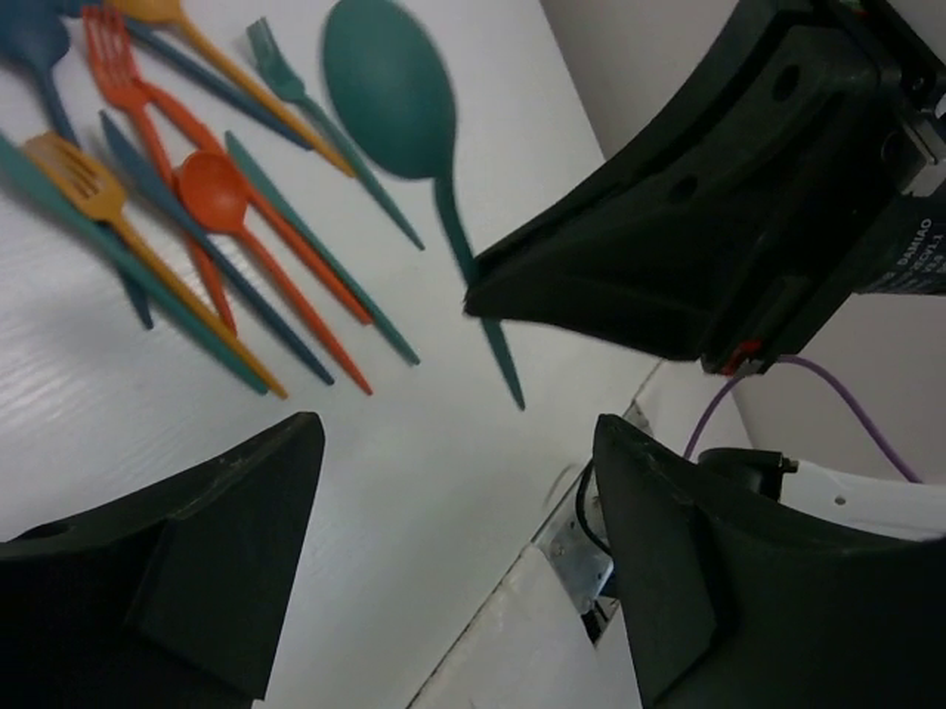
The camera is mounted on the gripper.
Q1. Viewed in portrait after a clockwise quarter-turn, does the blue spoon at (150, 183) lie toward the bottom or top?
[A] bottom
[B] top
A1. B

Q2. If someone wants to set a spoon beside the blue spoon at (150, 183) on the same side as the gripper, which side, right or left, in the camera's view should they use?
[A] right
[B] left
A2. A

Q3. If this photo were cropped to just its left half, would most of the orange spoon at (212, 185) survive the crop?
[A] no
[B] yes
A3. B

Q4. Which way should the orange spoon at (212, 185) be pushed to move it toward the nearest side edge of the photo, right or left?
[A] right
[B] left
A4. B

